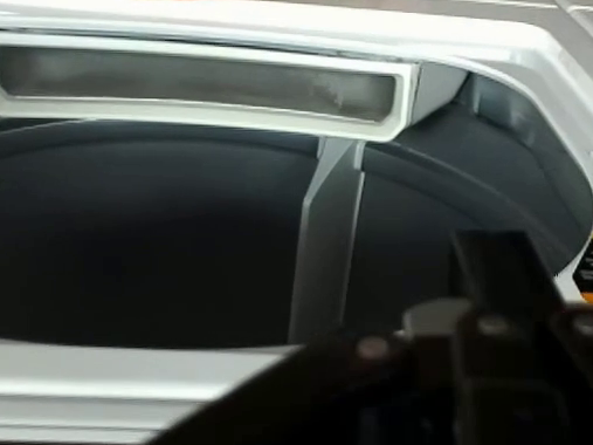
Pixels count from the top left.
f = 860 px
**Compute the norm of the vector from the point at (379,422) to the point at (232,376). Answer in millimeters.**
Around 201 mm

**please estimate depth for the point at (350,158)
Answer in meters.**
Around 0.876 m

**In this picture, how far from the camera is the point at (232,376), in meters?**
Around 0.317 m

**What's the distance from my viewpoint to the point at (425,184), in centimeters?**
Around 85.0 cm

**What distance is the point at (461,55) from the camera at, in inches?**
Around 30.0 in

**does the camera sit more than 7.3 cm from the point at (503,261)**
Yes

